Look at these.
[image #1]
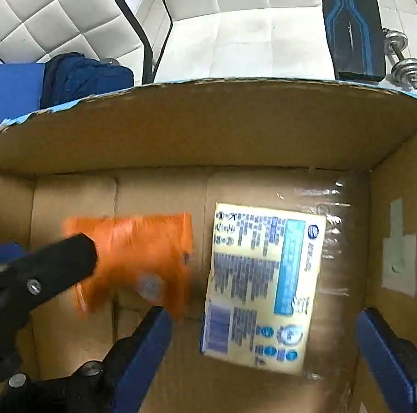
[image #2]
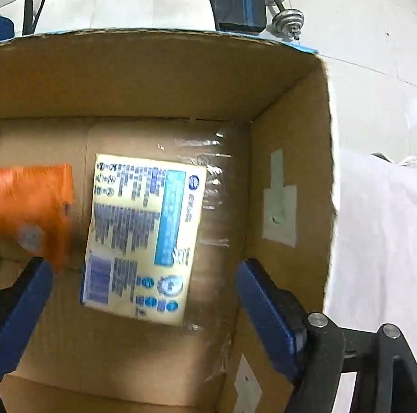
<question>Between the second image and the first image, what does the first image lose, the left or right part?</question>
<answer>right</answer>
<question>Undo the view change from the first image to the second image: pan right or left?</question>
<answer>left</answer>
